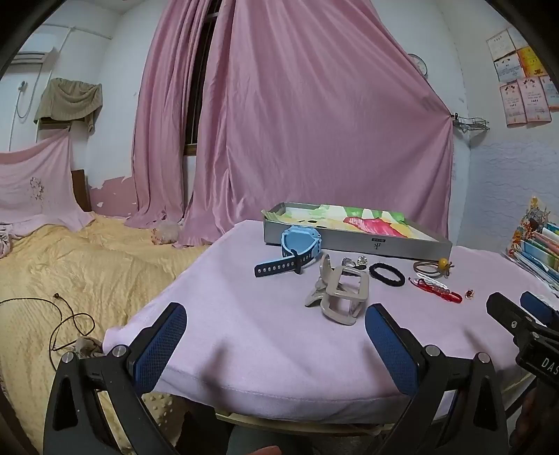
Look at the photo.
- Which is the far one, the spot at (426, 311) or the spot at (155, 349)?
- The spot at (426, 311)
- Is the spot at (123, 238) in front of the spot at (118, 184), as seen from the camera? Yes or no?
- Yes
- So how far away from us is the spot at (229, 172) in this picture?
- Approximately 1.06 meters
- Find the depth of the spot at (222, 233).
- Approximately 0.94 meters
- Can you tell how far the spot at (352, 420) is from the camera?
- Approximately 0.10 meters
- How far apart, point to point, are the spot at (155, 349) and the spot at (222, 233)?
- Approximately 0.90 meters
